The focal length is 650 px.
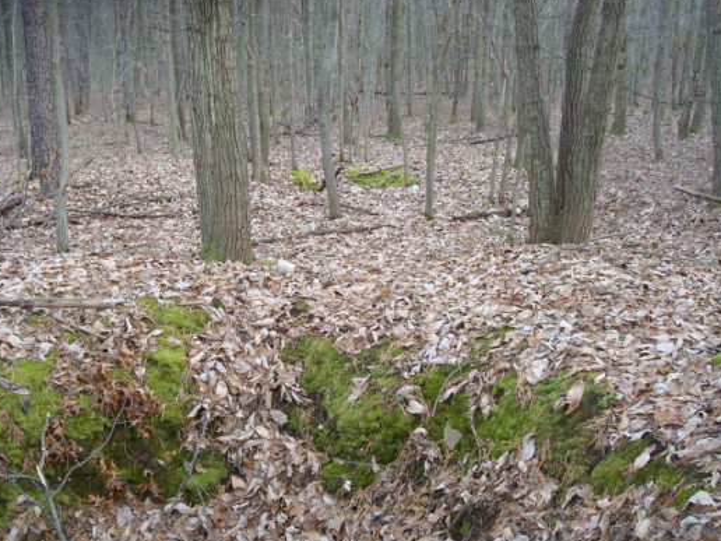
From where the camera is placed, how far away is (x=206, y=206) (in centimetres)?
707

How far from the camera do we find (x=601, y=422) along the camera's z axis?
13.2 feet

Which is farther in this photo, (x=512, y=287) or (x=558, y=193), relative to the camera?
(x=558, y=193)

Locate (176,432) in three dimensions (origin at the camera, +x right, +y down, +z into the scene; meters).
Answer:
(-1.40, 1.23, 4.85)

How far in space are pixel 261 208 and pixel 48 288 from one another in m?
6.34

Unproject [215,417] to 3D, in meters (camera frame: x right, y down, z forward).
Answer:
(-1.13, 1.15, 5.00)

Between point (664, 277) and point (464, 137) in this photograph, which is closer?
point (664, 277)

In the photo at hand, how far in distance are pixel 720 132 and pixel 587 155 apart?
4.68 m

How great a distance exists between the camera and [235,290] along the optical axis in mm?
6207

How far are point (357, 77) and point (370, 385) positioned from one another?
1899 centimetres

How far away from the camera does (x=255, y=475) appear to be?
15.6ft

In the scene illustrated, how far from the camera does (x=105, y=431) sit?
4.65 metres

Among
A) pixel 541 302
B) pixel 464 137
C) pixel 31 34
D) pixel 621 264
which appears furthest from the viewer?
pixel 464 137

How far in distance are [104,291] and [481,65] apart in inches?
703

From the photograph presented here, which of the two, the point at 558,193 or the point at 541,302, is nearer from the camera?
the point at 541,302

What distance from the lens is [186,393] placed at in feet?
16.5

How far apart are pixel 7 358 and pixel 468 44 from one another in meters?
21.3

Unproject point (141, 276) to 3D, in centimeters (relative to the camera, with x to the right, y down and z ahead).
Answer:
(-211, 5, 618)

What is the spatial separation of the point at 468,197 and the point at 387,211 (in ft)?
7.43

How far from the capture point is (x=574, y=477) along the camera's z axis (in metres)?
3.86

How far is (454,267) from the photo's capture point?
698cm

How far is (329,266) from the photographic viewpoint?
7295 mm

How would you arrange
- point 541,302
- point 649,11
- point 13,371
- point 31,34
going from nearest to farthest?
1. point 13,371
2. point 541,302
3. point 31,34
4. point 649,11
